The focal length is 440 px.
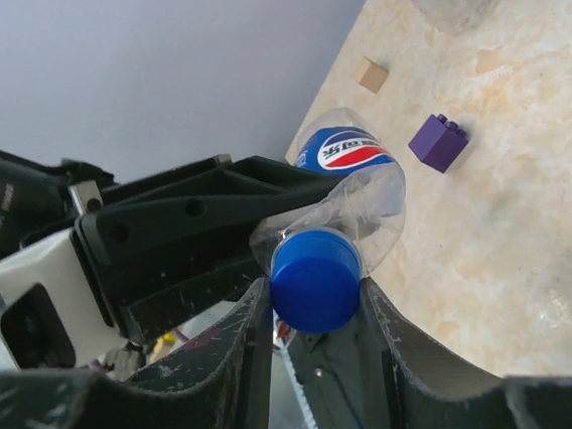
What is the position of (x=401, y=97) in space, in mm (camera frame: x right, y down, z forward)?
(137, -139, 510)

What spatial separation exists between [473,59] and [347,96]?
22.5cm

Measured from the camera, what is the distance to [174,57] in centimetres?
68.9

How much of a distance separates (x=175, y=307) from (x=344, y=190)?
0.304 feet

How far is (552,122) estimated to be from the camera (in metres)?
0.322

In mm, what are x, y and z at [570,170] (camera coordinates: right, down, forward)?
(206, -32, 296)

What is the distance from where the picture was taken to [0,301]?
6.73 inches

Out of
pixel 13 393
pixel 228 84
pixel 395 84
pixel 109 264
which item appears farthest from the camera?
pixel 228 84

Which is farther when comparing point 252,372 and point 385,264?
point 385,264

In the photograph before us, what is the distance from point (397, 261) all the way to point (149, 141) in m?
0.484

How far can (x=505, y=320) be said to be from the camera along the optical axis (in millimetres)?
306

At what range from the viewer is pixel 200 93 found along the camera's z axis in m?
0.722

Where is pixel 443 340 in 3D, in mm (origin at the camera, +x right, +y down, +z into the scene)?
(132, 106, 349)

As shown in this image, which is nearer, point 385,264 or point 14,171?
point 14,171

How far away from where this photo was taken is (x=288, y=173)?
232 millimetres

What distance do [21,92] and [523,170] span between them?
66.6cm

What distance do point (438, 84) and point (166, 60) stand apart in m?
0.425

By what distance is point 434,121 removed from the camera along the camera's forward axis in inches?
15.56

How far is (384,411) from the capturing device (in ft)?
0.229

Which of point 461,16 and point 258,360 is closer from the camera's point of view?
point 258,360

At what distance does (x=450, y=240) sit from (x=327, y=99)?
36.9 centimetres

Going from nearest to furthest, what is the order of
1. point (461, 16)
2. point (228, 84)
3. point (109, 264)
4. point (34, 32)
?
point (109, 264) → point (461, 16) → point (34, 32) → point (228, 84)

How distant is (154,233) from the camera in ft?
0.633
